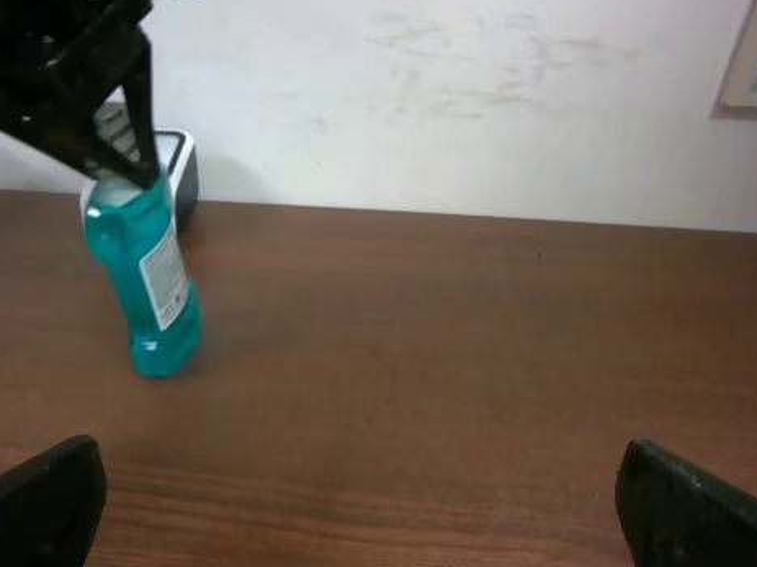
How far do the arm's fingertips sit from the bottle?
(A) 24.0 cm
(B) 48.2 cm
A
